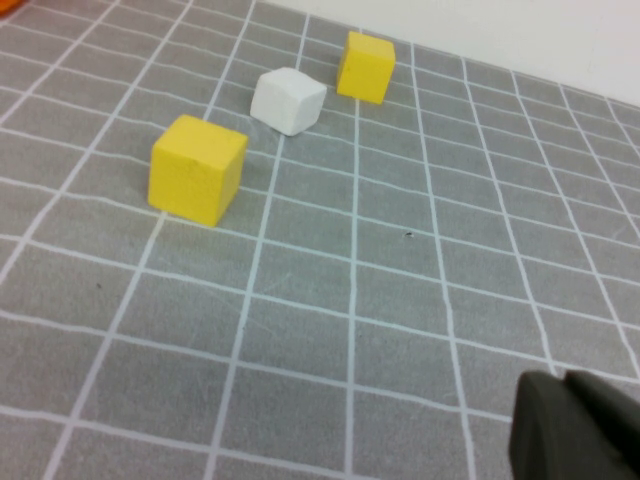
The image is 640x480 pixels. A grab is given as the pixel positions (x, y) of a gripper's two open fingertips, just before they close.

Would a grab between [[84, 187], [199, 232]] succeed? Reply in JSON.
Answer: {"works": false, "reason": "slips"}

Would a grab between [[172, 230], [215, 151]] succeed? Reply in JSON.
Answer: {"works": true}

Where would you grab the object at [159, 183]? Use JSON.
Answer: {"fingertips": [[141, 166], [250, 205]]}

